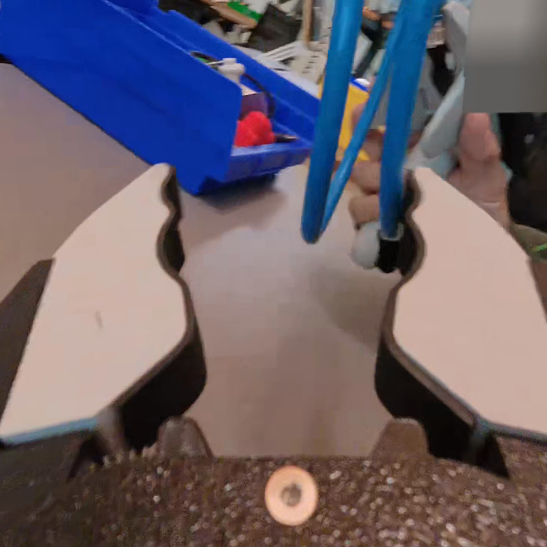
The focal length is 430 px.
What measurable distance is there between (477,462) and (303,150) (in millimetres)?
433

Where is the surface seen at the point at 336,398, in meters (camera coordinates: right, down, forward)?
(0.035, 0.064, 0.251)

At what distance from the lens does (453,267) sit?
0.09m

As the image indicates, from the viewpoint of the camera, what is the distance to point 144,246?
0.305 ft

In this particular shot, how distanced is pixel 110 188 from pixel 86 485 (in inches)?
11.13

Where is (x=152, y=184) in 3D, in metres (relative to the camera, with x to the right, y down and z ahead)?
(-0.032, -0.025, 0.111)

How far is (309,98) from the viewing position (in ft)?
1.56

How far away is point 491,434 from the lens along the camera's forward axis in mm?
63

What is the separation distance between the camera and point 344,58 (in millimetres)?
91

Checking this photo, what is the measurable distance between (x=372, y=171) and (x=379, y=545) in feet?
0.81

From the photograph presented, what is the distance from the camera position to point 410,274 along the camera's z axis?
3.46 inches

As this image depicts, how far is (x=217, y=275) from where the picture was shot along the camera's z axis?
287 mm

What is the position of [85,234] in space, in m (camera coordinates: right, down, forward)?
(-0.042, -0.010, 0.097)

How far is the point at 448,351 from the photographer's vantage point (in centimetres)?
7.2

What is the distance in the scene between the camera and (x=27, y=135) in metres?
0.31
